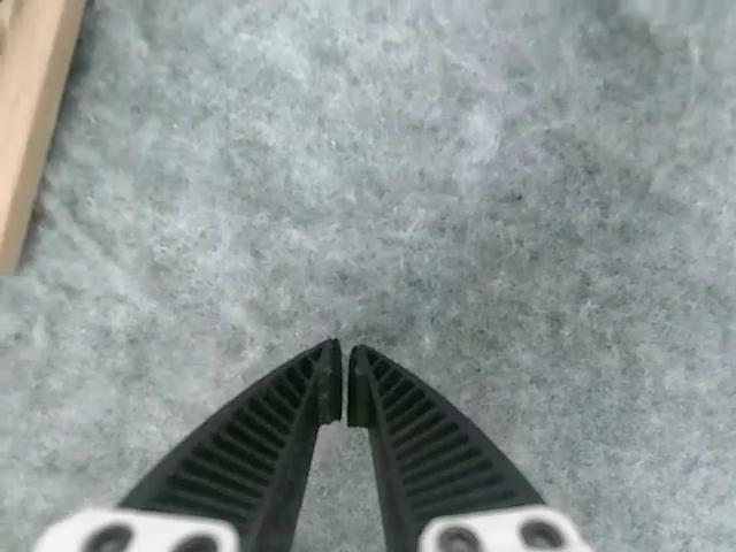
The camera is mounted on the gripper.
Pixel column 604, row 181 is at a depth of five inches.
The depth at pixel column 374, row 284 is five inches.
The real-world distance between pixel column 554, row 232 and pixel column 426, row 98 is approximately two inches.
From the lens, pixel column 96, row 316 is about five inches away.
Pixel column 426, row 98 sits five inches from the camera.
